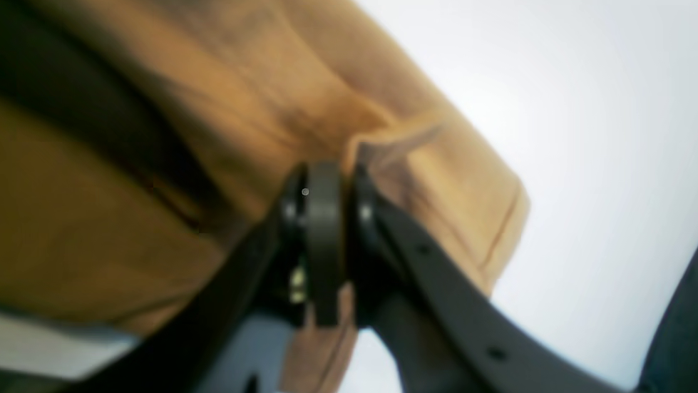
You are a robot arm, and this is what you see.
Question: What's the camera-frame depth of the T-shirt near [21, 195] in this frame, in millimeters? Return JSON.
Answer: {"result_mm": 112}

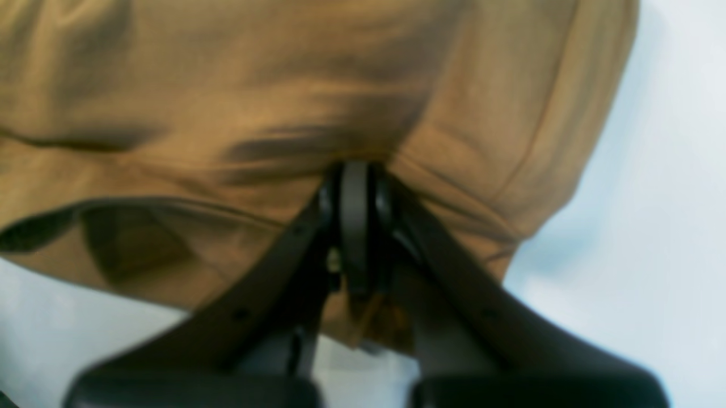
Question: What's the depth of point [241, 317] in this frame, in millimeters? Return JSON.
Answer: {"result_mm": 57}

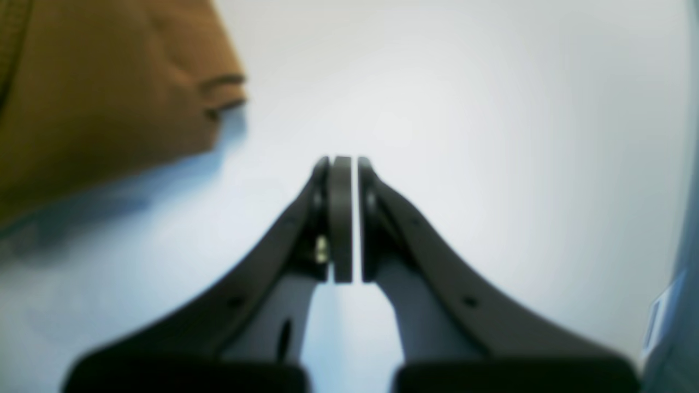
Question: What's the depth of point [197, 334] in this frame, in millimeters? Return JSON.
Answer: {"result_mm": 49}

